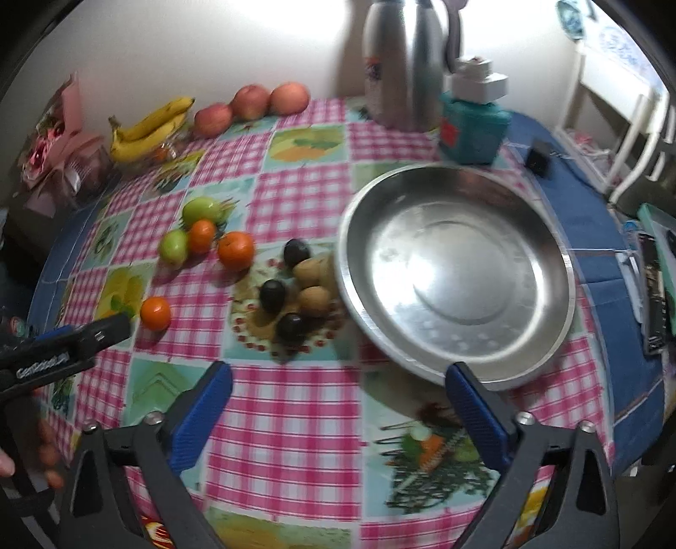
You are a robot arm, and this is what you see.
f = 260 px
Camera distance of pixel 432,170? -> 250 millimeters or so.
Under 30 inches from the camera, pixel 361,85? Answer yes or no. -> yes
